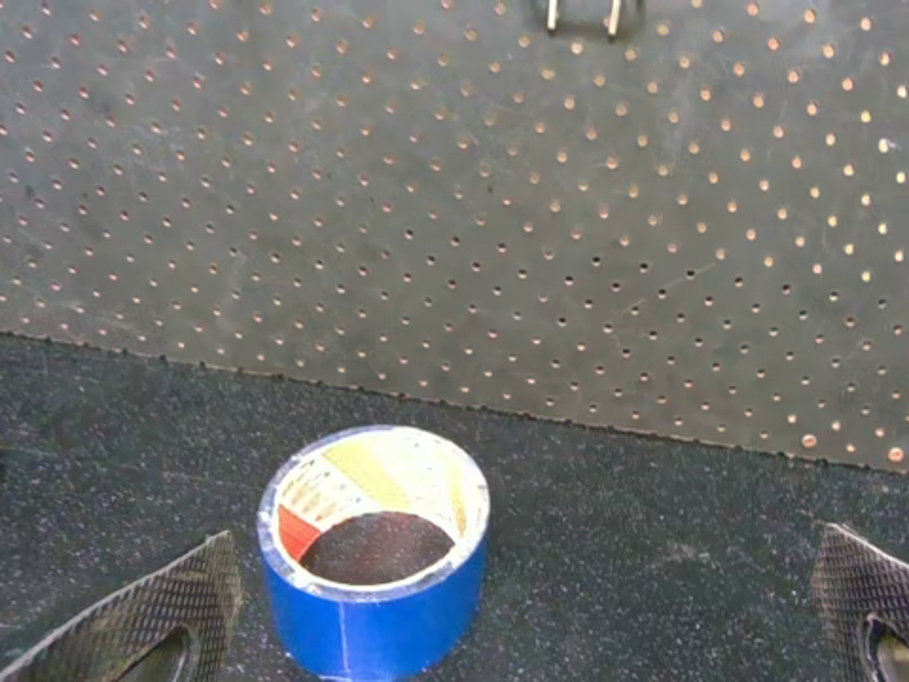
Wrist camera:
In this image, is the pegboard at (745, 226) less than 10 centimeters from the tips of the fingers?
nope
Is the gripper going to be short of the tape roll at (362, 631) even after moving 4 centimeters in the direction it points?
yep
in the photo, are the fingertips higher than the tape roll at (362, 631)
Yep.
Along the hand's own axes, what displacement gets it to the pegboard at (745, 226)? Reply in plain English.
Using the gripper's own axes, the move from the fingertips to the pegboard at (745, 226) is 10.7 centimeters right, 2.3 centimeters down and 23.9 centimeters forward.
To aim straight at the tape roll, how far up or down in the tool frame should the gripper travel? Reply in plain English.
Seen from the wrist camera, the tape roll sits off the gripper axis vertically, at 11.2 centimeters down.
